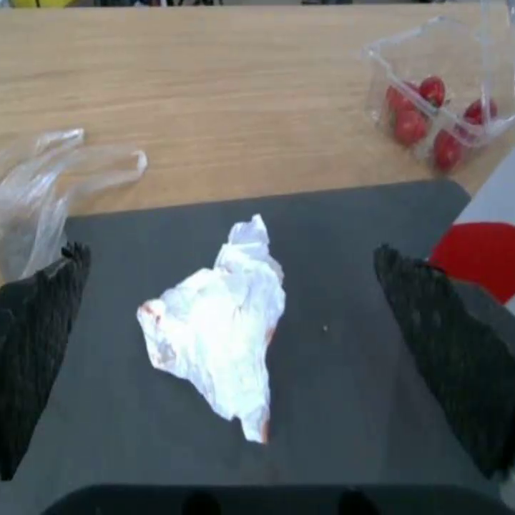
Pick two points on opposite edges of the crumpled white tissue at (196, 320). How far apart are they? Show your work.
Physical size ≈ 6.7 cm
Endpoints: (137, 312), (274, 331)
Size in pixels = √((274 - 137)² + (331 - 312)²) = 138 px
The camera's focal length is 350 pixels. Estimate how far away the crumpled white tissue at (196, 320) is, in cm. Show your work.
Distance from the camera = focal length × physical size / size in pixels = 350 × 6.7 / 138 = 17.0 cm
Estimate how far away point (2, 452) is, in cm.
7.4
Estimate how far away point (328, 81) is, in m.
0.371
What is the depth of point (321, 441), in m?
0.179
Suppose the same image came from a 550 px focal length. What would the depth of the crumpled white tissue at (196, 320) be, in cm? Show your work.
Distance from the camera = focal length × physical size / size in pixels = 550 × 6.7 / 138 = 26.7 cm
